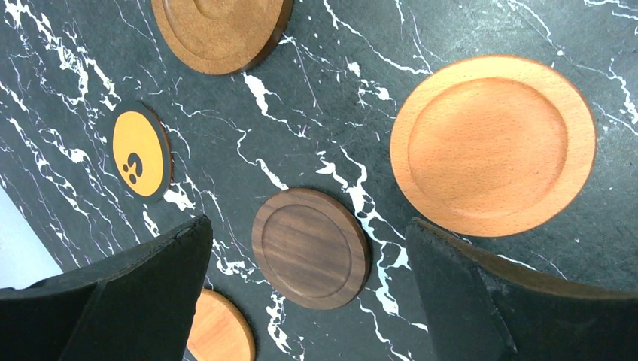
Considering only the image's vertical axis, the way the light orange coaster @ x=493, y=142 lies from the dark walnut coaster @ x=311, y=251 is up.
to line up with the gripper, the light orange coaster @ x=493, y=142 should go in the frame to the left.
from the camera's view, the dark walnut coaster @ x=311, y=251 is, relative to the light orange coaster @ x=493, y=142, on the left.
